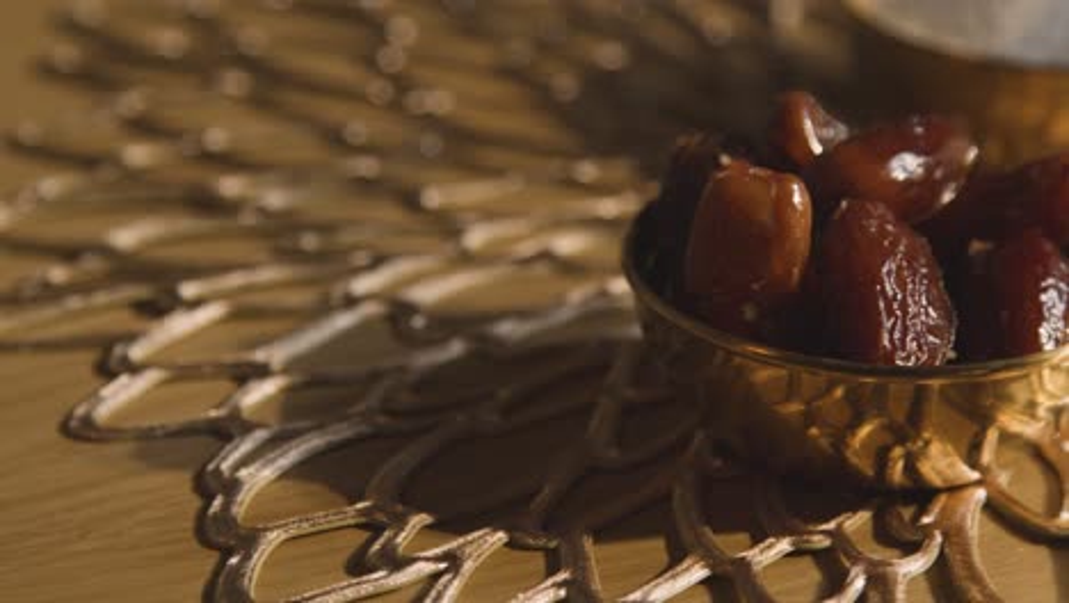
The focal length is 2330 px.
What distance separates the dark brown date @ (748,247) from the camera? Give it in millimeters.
434
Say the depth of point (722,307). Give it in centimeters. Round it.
44
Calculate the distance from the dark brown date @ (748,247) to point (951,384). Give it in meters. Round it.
0.05
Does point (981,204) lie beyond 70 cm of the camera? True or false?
false
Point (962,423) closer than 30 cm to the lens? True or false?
false
